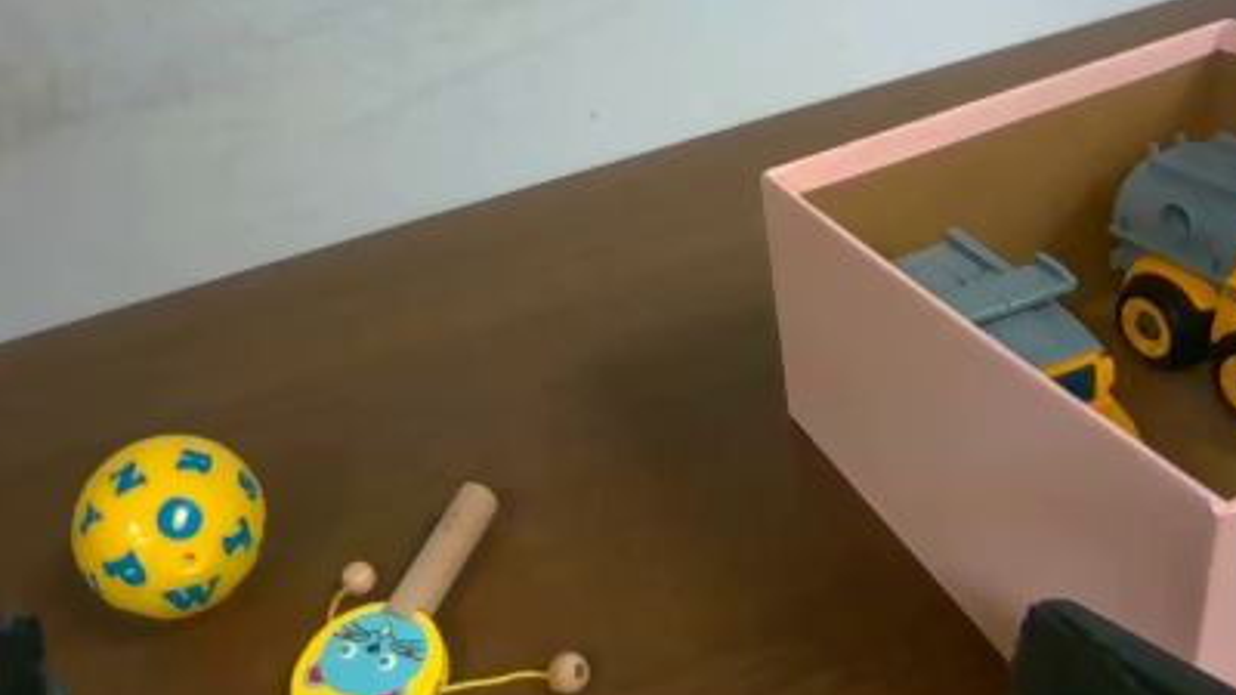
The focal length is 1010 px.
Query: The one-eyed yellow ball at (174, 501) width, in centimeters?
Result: 6.1
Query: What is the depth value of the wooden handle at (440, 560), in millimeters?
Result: 342
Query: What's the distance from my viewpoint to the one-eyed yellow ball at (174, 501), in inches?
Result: 13.0
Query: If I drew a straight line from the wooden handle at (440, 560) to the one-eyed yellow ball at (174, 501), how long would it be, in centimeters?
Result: 9.0
